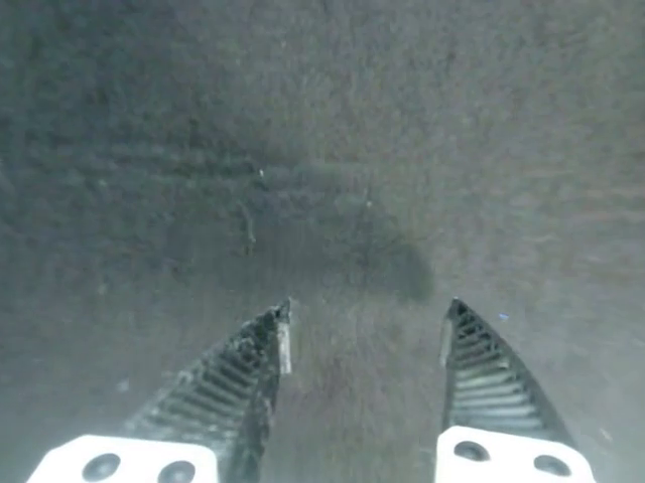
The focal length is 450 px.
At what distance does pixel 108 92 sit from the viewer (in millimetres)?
138

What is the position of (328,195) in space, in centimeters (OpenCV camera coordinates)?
(-0.1, -1.4, 14.1)

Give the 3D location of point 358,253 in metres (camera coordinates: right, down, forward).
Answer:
(0.008, 0.004, 0.143)

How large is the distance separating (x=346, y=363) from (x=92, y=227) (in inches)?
3.64

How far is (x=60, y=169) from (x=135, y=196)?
0.02m

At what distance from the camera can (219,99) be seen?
0.451 ft

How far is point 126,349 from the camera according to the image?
0.15 metres

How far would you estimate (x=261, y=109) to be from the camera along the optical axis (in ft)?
0.45

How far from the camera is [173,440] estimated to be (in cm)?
8.1

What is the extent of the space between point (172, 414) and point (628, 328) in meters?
0.14

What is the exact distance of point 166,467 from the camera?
0.07 metres

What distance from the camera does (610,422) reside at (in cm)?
14.9

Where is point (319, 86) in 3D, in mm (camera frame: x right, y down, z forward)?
(-4, -47, 136)

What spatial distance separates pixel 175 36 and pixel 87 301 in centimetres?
8.8

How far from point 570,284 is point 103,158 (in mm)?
151

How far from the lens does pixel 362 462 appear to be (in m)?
0.15

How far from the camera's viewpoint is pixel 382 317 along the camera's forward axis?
146mm

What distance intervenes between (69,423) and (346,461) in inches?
3.77
